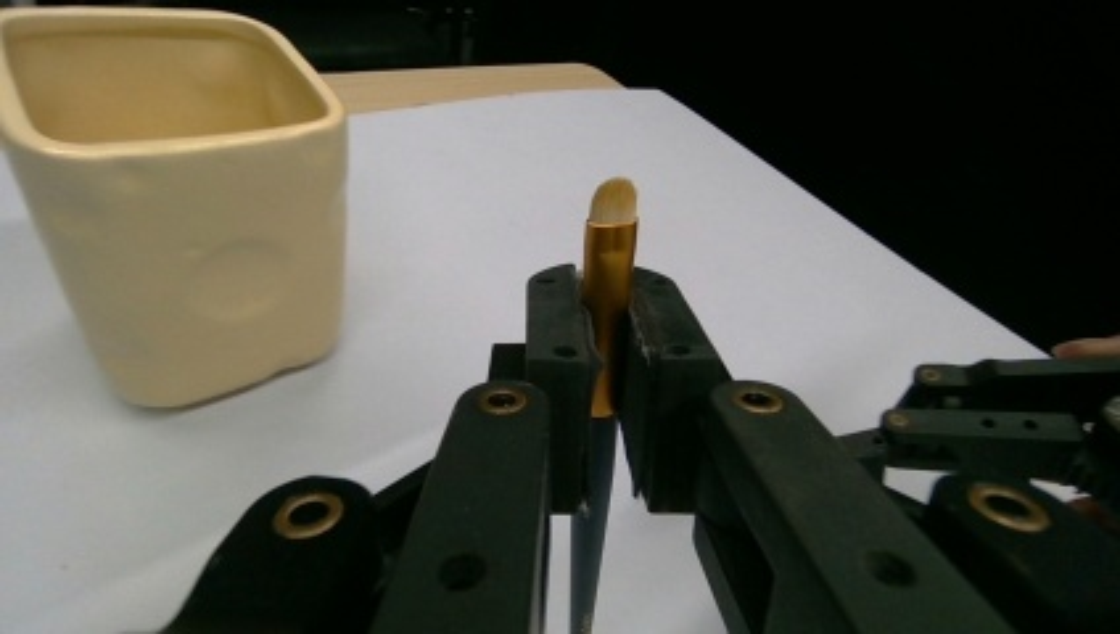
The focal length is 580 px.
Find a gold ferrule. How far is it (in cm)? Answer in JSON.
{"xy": [608, 239], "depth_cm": 9.7}
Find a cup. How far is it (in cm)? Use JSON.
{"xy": [173, 117], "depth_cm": 21.0}
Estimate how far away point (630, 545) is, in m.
0.225
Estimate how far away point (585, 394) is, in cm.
8.2
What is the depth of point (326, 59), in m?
0.933
